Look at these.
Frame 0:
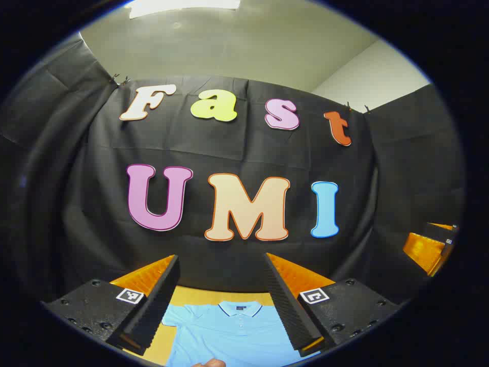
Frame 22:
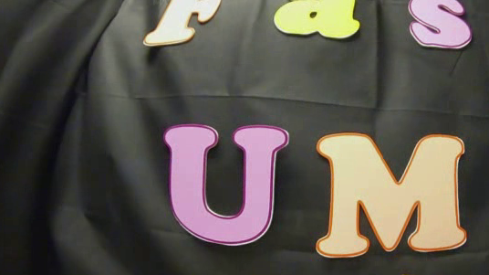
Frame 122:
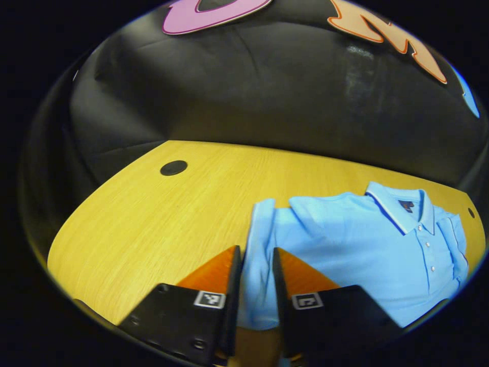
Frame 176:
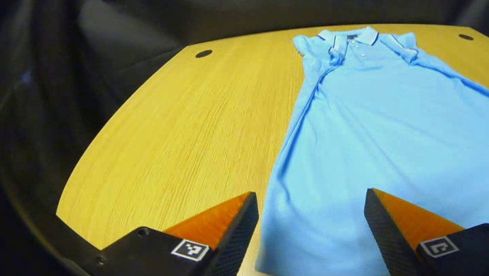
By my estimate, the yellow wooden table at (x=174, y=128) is 343 millimeters from the camera.
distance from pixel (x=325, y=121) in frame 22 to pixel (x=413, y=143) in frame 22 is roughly 208 millimeters
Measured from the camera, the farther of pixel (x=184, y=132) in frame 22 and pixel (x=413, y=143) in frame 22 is pixel (x=184, y=132) in frame 22.
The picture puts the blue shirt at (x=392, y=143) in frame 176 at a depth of 205 millimeters.
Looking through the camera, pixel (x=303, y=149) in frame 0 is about 741 millimeters away.
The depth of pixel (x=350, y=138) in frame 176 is 230 millimeters.
